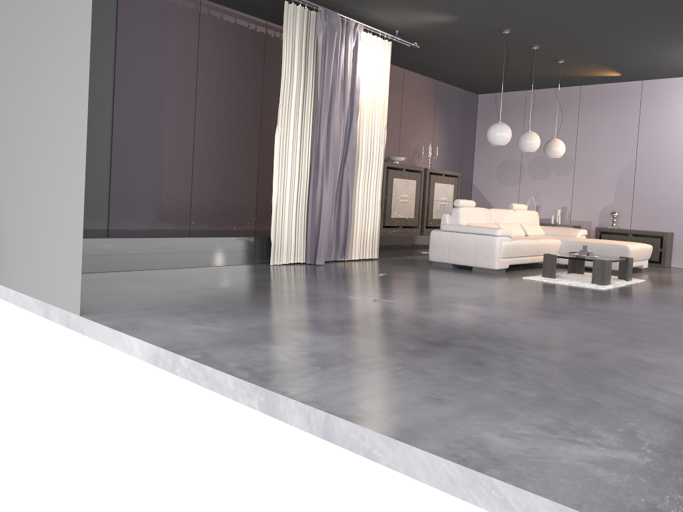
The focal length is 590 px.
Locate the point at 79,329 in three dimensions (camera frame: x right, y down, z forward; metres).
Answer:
(-1.51, 0.59, 3.40)

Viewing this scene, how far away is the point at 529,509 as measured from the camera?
158 centimetres

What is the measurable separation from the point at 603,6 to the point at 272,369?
5.75 m

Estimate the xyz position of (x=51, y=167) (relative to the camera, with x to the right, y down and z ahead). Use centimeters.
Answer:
(-180, -37, 367)

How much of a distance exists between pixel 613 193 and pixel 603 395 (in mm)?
8346

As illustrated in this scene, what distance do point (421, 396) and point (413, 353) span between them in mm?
674

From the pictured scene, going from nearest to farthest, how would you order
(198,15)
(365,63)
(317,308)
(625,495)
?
1. (625,495)
2. (317,308)
3. (198,15)
4. (365,63)

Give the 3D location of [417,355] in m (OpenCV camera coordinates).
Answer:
(0.38, 0.64, 2.95)

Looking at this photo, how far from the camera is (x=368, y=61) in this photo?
7374mm

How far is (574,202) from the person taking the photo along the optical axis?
10.4m

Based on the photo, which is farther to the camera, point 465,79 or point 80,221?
point 465,79

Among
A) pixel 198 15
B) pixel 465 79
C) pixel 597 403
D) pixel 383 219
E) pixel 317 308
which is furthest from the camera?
pixel 465 79

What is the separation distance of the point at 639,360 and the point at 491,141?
4.64 metres

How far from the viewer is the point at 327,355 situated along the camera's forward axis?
2.86 meters

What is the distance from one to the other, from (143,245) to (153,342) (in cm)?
273

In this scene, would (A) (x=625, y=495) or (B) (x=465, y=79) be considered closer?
(A) (x=625, y=495)

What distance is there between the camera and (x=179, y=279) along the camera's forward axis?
505cm

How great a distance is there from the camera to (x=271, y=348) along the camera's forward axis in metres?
2.92

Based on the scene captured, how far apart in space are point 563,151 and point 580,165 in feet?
6.27

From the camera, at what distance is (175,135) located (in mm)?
6752

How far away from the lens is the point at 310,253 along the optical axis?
669cm

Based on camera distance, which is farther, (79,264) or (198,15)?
(198,15)

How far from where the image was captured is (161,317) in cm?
350
